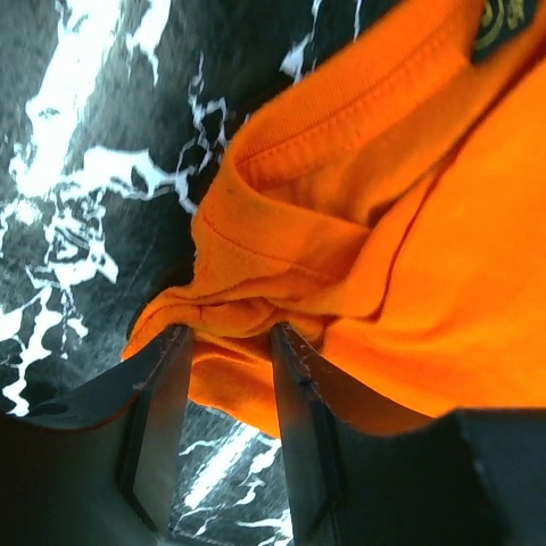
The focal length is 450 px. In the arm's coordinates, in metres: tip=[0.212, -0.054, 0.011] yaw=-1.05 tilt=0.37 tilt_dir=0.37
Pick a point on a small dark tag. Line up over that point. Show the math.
Small dark tag: pixel (516, 17)
Spot straight below the gripper: (228, 334)
Gap right in the image ≈ 0.070 m
Gap up in the image ≈ 0.094 m
Image right, in the arm's axes = (cos(yaw), sin(yaw)) = (cos(-1.05), sin(-1.05)) = (0.498, -0.867)
Image up, in the arm's axes = (-sin(yaw), cos(yaw)) = (0.867, 0.498)
Move = gap right · image right + gap up · image up = 0.070 · (0.498, -0.867) + 0.094 · (0.867, 0.498) = (0.116, -0.014) m
Goal = tip + move = (0.212, -0.054) + (0.116, -0.014) = (0.328, -0.068) m
Length of the move = √(0.116² + (-0.014)²) = 0.117 m
Lined up to begin with (within 0.02 m)? 0.117 ≥ 0.02, so no
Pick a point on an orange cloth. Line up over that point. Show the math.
Orange cloth: pixel (399, 209)
Spot straight below the gripper: (228, 334)
Gap right in the image ≈ 0.049 m
Gap up in the image ≈ 0.046 m
Image right, in the arm's axes = (cos(yaw), sin(yaw)) = (cos(-1.05), sin(-1.05)) = (0.498, -0.867)
Image up, in the arm's axes = (-sin(yaw), cos(yaw)) = (0.867, 0.498)
Move = gap right · image right + gap up · image up = 0.049 · (0.498, -0.867) + 0.046 · (0.867, 0.498) = (0.064, -0.020) m
Goal = tip + move = (0.212, -0.054) + (0.064, -0.020) = (0.276, -0.074) m
Length of the move = √(0.064² + (-0.020)²) = 0.067 m
Lined up to begin with (within 0.02 m)? 0.067 ≥ 0.02, so no
